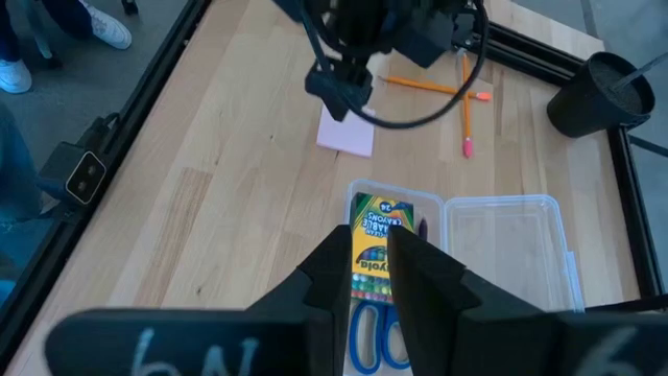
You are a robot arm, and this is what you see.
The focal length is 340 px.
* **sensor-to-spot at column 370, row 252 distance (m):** 0.37
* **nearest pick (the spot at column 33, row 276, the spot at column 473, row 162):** spot at column 33, row 276
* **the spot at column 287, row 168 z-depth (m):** 0.42
